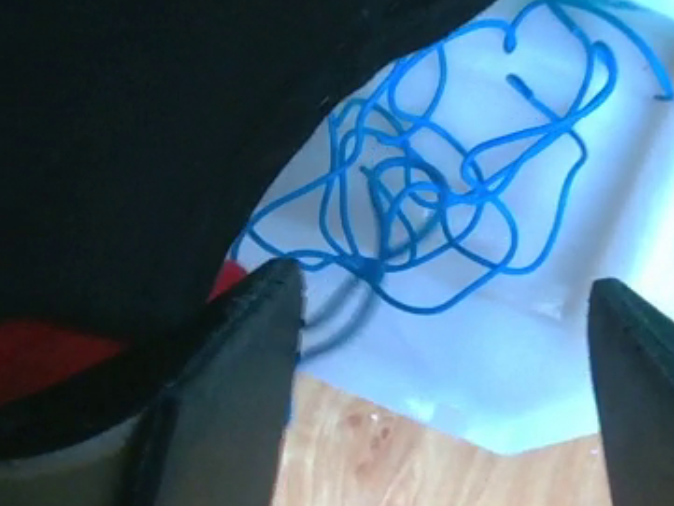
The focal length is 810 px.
Operator: Estimate the camera's range to the surface at (648, 245). Give it in m. Tell me briefly.
Robot: It's roughly 0.209 meters from the lens.
Operator: Depth to the surface at (469, 378), please. Give it in m. Tell me briefly.
Robot: 0.206 meters.
Operator: What's the distance to the surface at (42, 419) from the camera position in m? Tell me briefly.
Robot: Its depth is about 0.082 meters.
Operator: The surface at (365, 183) vs the surface at (661, 47), which is nearer the lens? Tell me briefly.
Robot: The surface at (661, 47) sits closer.
Operator: Is the distance from the camera to the surface at (505, 260) greater than the distance to the surface at (523, 421)? (yes/no)
Robot: yes
